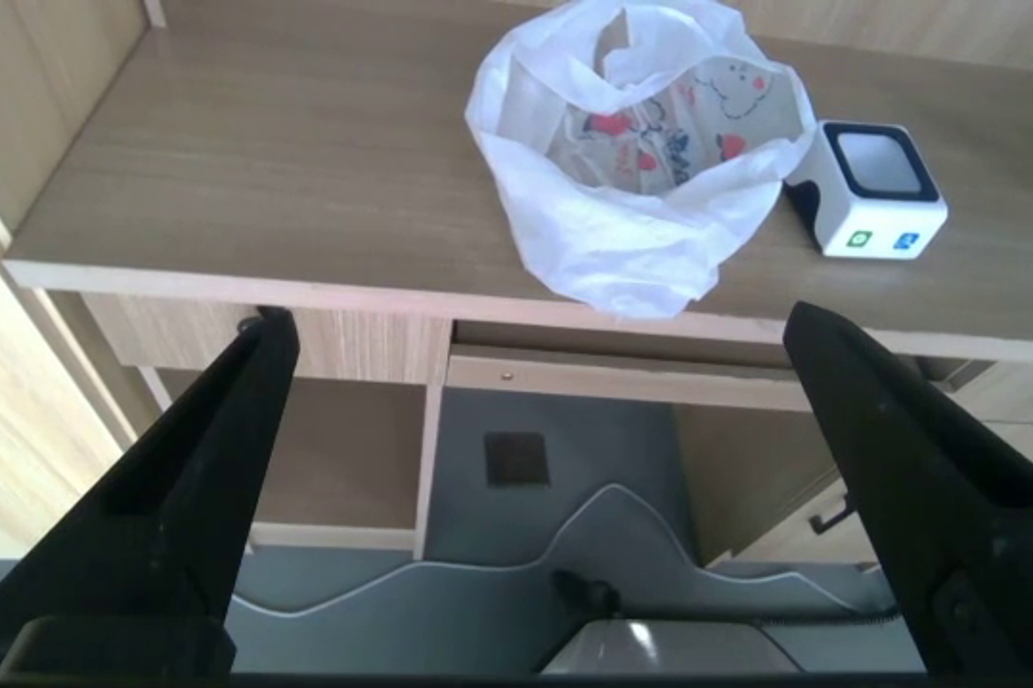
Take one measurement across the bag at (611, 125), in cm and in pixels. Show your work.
True span: about 25.3 cm
Endpoints: (502, 42), (751, 232)
Span in pixels = sqrt((751 - 502)^2 + (232 - 42)^2) = 313 px
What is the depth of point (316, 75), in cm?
61.0
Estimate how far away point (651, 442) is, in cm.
122.7
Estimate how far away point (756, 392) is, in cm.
59.8
